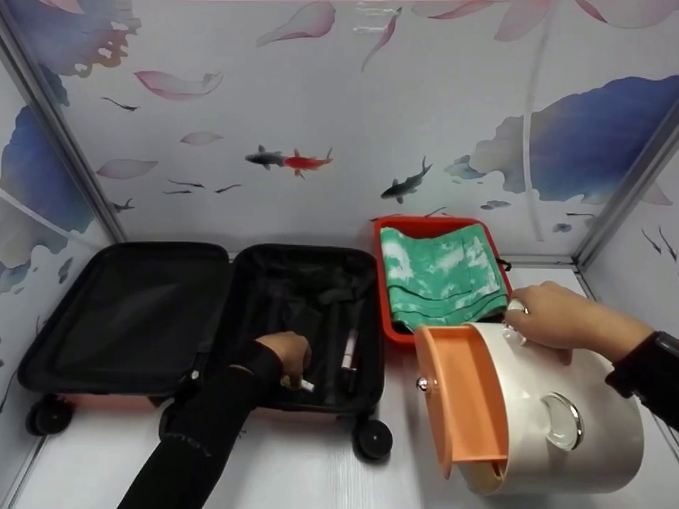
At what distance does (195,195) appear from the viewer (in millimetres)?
888

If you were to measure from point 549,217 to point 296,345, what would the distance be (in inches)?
27.44

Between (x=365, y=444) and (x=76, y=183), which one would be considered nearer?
(x=365, y=444)

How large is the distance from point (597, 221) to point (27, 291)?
125.3 centimetres

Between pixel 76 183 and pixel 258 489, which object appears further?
pixel 76 183

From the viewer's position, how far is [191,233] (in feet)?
3.189

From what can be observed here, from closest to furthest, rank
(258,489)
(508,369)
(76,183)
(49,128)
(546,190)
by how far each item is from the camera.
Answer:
(508,369) < (258,489) < (49,128) < (76,183) < (546,190)

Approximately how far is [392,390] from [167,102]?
716 mm

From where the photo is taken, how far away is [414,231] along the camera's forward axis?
921mm

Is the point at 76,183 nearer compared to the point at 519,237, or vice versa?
the point at 76,183

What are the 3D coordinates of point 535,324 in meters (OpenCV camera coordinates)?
(0.244, 0.087, 0.485)

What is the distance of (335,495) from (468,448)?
248mm

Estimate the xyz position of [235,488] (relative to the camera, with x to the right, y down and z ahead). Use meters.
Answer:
(-0.171, 0.382, 0.607)

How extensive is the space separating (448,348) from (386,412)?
20.5 cm

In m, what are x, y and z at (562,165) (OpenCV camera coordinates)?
(0.477, -0.192, 0.838)

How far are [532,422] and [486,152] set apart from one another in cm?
55.1

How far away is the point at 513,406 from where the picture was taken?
1.557 ft

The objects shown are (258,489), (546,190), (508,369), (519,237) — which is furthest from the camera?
(519,237)

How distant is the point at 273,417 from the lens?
0.670 meters

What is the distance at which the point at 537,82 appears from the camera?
700 mm

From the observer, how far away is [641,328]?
1.392 ft

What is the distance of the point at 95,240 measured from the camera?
0.859 m

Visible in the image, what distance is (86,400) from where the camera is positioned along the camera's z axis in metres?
0.705
